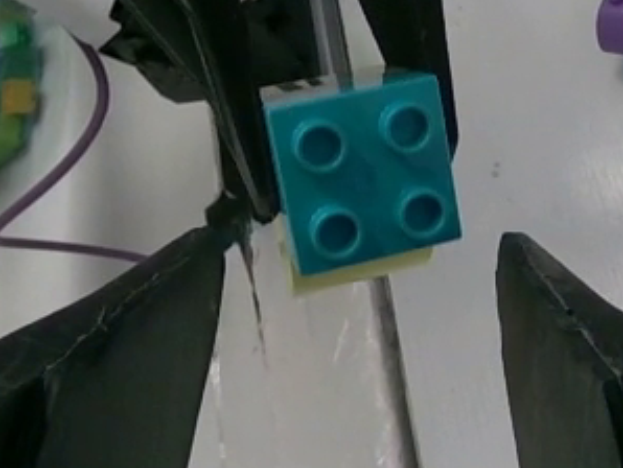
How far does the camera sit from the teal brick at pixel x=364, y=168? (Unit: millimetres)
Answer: Close to 147 mm.
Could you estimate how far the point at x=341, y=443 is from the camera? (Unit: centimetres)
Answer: 47.2 cm.
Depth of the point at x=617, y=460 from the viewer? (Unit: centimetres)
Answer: Maybe 7.1 cm.
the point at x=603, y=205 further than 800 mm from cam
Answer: No.
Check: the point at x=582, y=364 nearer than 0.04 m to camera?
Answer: No.
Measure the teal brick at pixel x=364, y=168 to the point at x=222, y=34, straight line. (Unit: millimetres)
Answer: About 35 mm apart.
